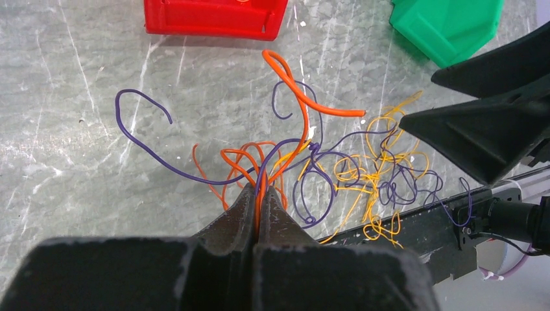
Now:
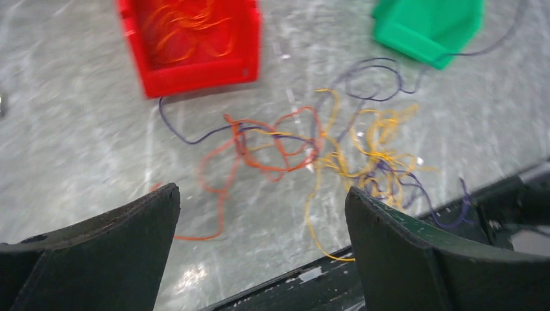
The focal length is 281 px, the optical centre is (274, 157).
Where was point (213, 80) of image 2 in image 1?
[228, 28]
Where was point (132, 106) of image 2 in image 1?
[125, 39]
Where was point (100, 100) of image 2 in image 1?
[87, 22]
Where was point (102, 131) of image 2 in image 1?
[83, 61]
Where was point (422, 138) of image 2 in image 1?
hidden
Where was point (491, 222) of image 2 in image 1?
[464, 228]
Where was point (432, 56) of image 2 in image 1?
[444, 57]
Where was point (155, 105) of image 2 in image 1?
[155, 44]
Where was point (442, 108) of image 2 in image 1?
hidden
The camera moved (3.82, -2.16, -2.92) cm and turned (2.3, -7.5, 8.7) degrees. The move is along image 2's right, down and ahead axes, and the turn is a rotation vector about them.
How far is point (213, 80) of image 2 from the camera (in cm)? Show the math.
Same point in image 1: (228, 28)
Lens distortion: small
With the camera's turn undone = (228, 28) rotated by (-2.3, 7.5, -8.7) degrees = (248, 49)
Shift in x = 248 − 213 = 35 px
Pixels from centre = 248 − 274 = -26 px
Depth = (focal length × move right − pixels from centre × move ahead) ÷ shift = (281 × 3.82 − (-26) × (-2.92)) ÷ 35 = (1073.42 − 75.92) ÷ 35 = 997.5 ÷ 35 = 28.5 cm
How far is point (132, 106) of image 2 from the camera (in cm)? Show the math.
Same point in image 1: (125, 39)
Lens distortion: small
With the camera's turn undone = (125, 39) rotated by (-2.3, 7.5, -8.7) degrees = (157, 78)
Shift in y = 78 − 106 = -28 px
Pixels from centre = 78 − 157 = -79 px
Depth = (focal length × move down − pixels from centre × move ahead) ÷ shift = (281 × (-2.16) − (-79) × (-2.92)) ÷ (-28) = (-606.96 − 230.68) ÷ (-28) = -837.64 ÷ (-28) = 29.9 cm
